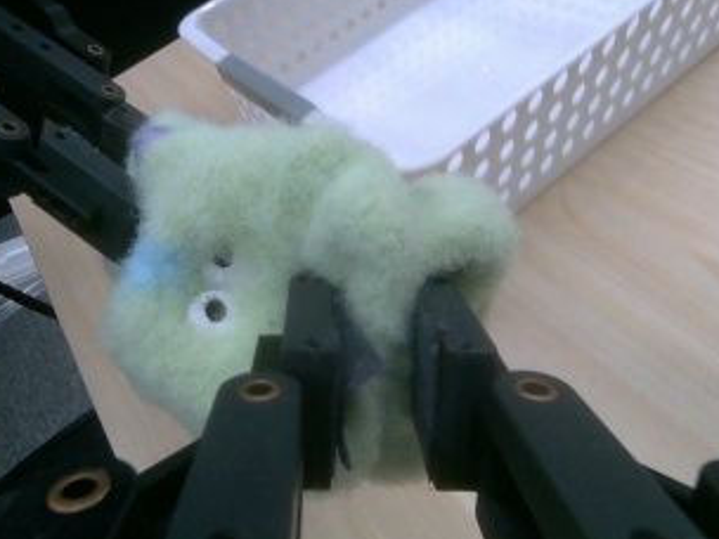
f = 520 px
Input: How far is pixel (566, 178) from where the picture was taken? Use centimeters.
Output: 27.7 cm.
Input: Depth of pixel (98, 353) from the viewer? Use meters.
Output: 0.275 m.
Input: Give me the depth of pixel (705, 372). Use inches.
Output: 8.2 in.
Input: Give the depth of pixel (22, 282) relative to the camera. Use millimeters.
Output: 1147 mm.
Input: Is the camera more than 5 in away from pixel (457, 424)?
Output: No.
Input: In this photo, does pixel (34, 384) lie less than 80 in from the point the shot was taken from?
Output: Yes.
